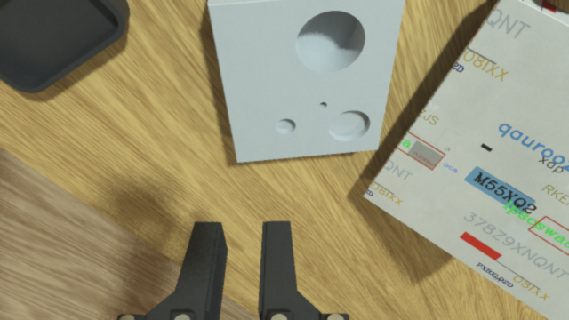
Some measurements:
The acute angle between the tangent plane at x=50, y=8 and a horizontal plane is 0 deg.
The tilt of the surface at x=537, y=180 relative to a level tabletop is 36 deg.
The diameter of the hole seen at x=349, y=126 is 2.7 centimetres.
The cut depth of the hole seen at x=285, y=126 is 0.5 centimetres.
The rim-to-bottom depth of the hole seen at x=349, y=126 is 0.5 centimetres.
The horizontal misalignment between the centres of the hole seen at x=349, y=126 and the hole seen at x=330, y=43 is 6.4 centimetres.
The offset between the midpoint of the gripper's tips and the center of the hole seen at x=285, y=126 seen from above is 6.1 centimetres.
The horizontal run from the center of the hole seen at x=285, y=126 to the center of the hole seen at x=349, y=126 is 4.2 centimetres.
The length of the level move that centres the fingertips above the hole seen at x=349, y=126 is 8.9 centimetres.
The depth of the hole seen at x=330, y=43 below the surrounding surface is 2.1 centimetres.
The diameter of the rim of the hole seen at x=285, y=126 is 1.3 centimetres.
